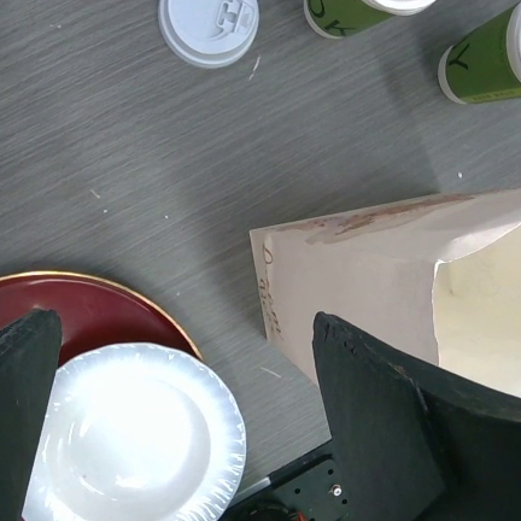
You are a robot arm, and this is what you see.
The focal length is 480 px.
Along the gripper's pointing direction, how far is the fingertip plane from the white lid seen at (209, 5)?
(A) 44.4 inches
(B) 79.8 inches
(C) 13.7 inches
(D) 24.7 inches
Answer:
C
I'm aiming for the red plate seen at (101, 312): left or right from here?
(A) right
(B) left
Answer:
B
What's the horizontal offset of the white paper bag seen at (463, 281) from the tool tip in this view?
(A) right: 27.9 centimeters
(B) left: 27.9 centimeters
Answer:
A
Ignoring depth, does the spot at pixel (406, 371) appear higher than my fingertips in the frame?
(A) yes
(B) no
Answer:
B
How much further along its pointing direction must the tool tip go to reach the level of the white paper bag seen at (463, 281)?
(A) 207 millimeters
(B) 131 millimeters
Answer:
A
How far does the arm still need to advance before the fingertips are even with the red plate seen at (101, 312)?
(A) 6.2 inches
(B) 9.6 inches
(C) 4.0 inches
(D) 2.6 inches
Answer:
A
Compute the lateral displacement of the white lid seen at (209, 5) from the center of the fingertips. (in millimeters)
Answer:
right: 18 millimeters
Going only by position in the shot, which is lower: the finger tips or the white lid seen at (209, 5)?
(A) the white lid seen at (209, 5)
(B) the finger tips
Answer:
B
